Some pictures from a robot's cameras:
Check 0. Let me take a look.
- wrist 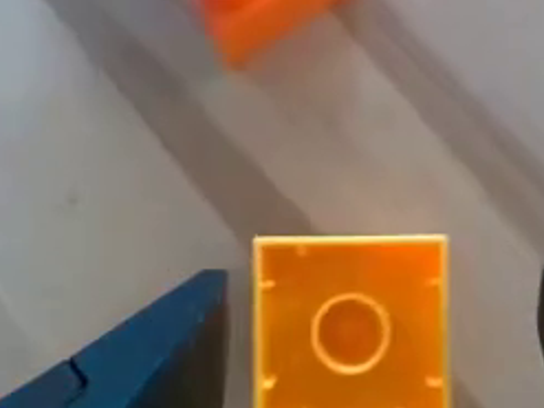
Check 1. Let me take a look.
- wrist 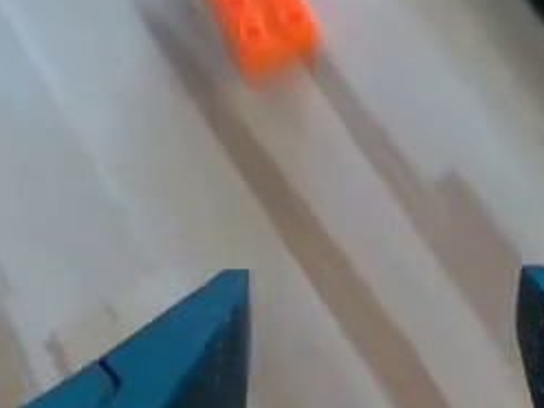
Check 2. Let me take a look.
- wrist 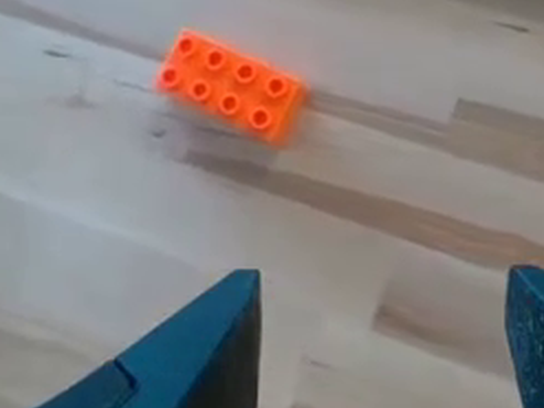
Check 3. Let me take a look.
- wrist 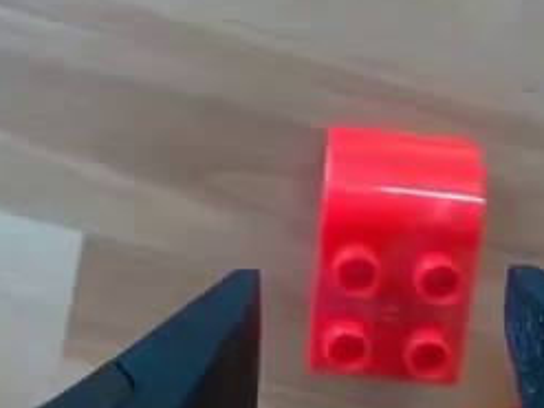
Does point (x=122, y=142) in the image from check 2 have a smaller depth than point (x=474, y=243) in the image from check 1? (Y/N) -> N
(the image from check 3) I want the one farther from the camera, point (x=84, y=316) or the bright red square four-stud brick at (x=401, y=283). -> point (x=84, y=316)
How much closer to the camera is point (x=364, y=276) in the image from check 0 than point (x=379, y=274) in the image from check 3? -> 2.2 cm
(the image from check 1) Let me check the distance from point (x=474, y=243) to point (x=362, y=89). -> 7.4 cm
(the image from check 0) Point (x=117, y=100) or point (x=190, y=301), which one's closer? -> point (x=190, y=301)
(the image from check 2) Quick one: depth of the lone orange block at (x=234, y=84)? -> 33.1 cm
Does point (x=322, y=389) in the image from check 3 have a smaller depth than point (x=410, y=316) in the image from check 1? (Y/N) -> Y
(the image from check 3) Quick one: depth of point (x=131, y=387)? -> 7.0 cm
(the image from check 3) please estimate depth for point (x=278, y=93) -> 15.5 cm
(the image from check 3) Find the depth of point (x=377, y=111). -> 15.5 cm
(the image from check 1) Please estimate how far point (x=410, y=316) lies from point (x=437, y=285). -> 1.5 cm
